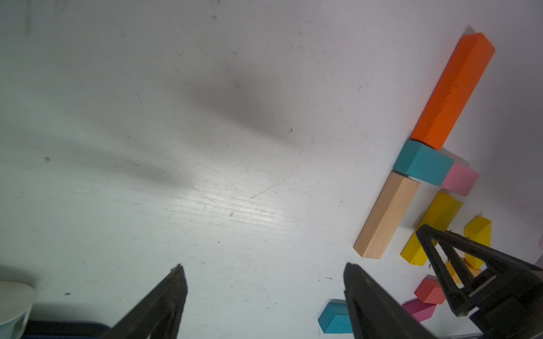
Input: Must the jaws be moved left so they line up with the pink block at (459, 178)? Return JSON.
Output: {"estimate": false}
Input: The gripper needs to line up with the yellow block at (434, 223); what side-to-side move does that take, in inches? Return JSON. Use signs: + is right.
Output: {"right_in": 7.9}
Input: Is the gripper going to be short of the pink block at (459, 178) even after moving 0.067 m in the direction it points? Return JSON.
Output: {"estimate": true}
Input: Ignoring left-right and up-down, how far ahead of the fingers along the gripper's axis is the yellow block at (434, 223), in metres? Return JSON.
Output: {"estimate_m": 0.114}
